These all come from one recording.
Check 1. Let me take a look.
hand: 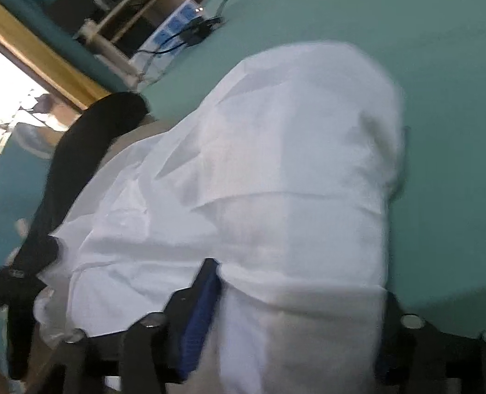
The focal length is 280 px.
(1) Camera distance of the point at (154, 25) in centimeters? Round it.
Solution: Approximately 158 cm.
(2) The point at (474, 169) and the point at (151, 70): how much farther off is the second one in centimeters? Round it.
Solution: Approximately 43 cm.
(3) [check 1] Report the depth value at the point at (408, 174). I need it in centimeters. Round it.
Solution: Approximately 10 cm.
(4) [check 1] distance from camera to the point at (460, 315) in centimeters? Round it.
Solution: Approximately 6 cm.
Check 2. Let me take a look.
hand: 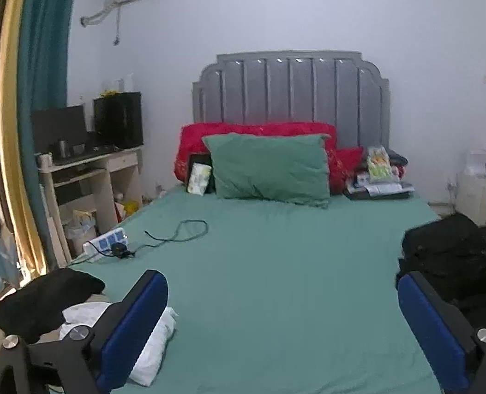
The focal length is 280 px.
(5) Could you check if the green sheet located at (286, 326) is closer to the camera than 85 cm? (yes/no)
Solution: Yes.
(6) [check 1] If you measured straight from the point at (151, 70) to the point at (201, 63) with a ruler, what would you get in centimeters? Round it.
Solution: Approximately 24 cm.
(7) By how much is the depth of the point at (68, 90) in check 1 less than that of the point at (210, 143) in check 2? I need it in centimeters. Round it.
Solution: 38 cm.
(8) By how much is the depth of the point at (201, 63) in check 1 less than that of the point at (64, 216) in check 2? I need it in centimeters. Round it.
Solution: 145 cm.
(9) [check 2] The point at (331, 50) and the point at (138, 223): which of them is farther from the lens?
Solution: The point at (331, 50).
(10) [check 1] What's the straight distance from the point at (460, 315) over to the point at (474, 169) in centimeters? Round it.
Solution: Approximately 5 cm.
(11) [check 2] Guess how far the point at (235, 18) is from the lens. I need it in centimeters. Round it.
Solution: Approximately 184 cm.
